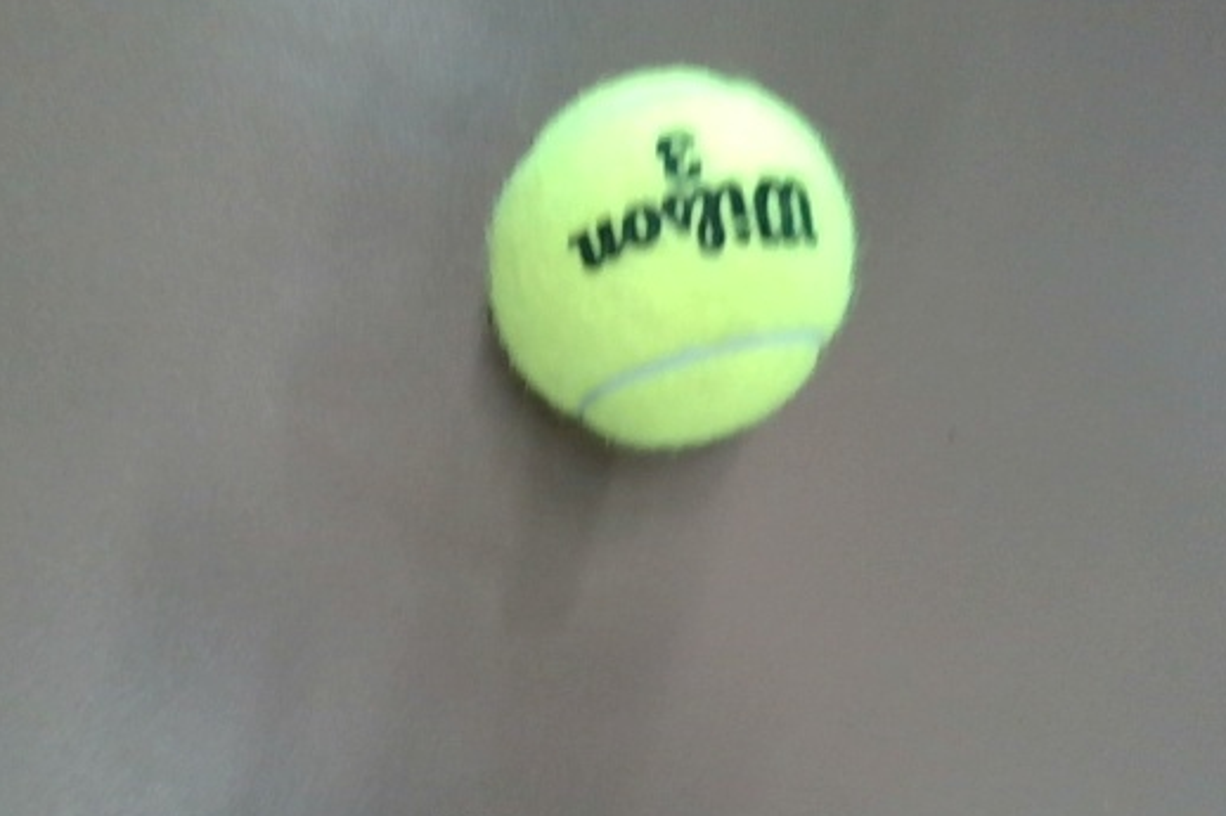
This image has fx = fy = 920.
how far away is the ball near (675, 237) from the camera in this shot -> The ball near (675, 237) sits 0.145 meters from the camera.
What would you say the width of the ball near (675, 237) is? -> In reality, the ball near (675, 237) is 0.063 meters wide.
